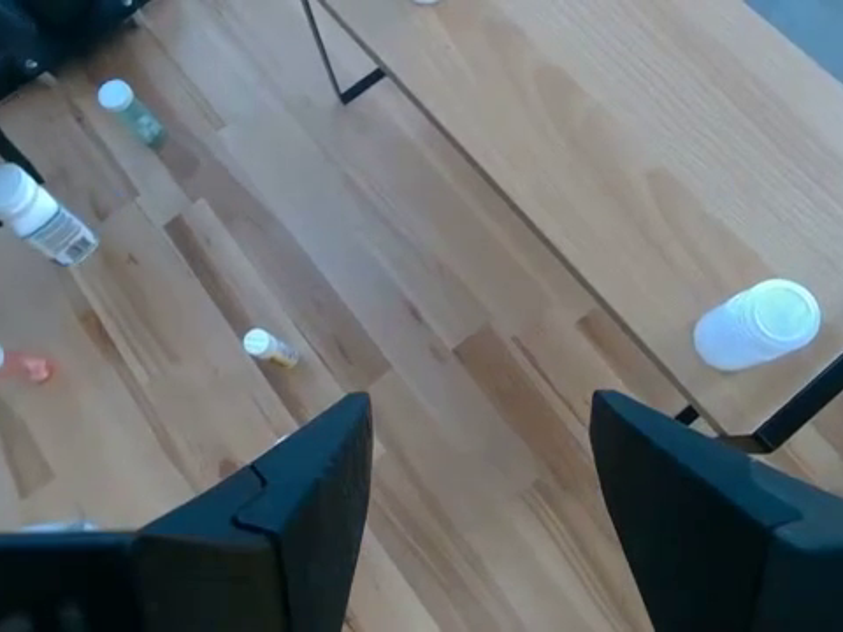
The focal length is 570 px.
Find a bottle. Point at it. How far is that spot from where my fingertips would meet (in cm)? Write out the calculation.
Where the fingertips would meet: pixel (493, 414), depth ≈ 10.9 cm
Bottle: pixel (6, 192), depth ≈ 38.8 cm
Ahead = object depth - fingertip depth = 38.8 - 10.9 = 27.9 cm
Right of the fingertips ≈ -30.9 cm
Down from the fingertips ≈ -10.5 cm
Total distance = √(ahead² + right² + down²) = √(27.9² + (-30.9)² + (-10.5)²) = 42.9 cm
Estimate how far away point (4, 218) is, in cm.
39.5
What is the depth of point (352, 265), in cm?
48.3
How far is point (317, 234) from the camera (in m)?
0.491
